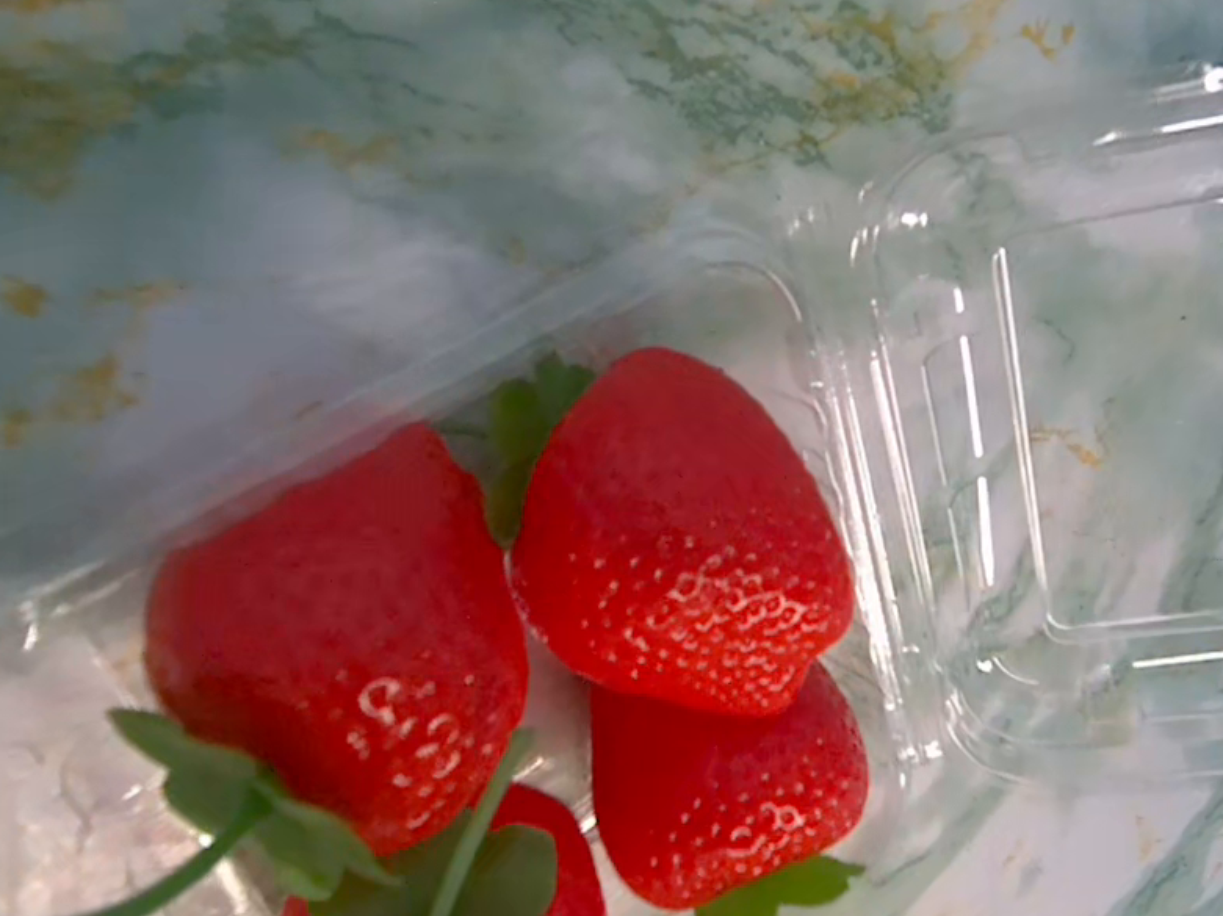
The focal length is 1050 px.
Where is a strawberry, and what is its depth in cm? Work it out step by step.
Pixel: (680, 567)
Endpoints: (612, 364), (726, 713)
Apparent span = √((726 - 612)² + (713 - 364)²) = 367 px
Real span ≈ 4.3 cm
Depth = focal length · real span / apparent span = 1050 · 4.3 / 367 = 12.3 cm
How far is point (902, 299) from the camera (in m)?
0.18
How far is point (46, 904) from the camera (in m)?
0.12
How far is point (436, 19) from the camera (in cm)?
12.2
